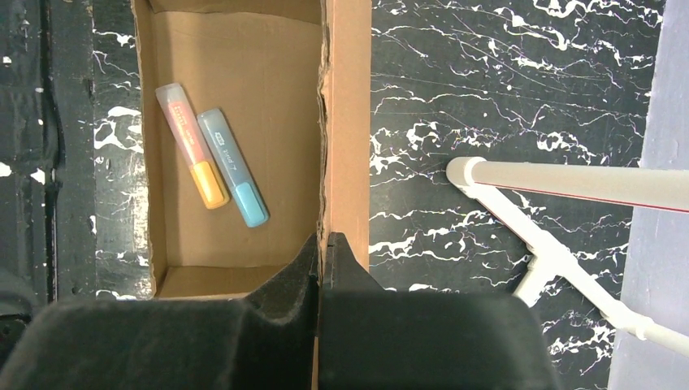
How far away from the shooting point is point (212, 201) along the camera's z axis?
1.101ft

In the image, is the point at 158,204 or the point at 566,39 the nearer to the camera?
the point at 158,204

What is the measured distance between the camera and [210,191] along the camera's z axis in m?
0.334

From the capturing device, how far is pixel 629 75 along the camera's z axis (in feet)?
1.628

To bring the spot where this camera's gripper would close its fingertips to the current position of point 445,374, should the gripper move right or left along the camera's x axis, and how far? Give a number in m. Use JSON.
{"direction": "right", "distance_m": 0.016}

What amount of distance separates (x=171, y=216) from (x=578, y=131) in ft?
1.707

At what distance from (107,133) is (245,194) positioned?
133mm

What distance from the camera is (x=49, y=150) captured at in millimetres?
307

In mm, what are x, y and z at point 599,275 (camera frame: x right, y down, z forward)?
(383, 115, 526)

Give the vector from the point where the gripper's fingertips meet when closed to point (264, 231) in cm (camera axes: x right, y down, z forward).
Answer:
(-7.5, 1.7, 21.2)

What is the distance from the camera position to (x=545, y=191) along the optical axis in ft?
0.942

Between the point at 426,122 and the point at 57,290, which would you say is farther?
the point at 426,122

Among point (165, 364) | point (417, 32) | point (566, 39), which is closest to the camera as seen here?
point (165, 364)

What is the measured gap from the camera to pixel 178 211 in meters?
0.338

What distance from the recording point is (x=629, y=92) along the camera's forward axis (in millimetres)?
500

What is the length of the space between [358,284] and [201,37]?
323 mm

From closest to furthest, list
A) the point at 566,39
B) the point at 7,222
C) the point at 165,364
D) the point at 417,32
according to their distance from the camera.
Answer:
1. the point at 165,364
2. the point at 7,222
3. the point at 417,32
4. the point at 566,39

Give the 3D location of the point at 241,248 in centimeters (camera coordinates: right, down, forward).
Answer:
(-10.5, 5.0, 35.8)

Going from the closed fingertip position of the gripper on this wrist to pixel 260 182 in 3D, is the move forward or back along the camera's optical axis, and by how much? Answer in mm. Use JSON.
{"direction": "forward", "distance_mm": 204}

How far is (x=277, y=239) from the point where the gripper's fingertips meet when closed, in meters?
0.227

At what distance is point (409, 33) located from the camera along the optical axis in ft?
1.278

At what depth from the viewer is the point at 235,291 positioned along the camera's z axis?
0.316m

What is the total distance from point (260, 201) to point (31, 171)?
197 millimetres

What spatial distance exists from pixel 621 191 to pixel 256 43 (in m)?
0.322

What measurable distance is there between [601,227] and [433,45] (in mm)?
371

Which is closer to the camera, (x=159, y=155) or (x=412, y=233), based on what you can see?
(x=159, y=155)

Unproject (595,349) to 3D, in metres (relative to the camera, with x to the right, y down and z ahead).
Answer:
(0.389, 0.235, 0.542)
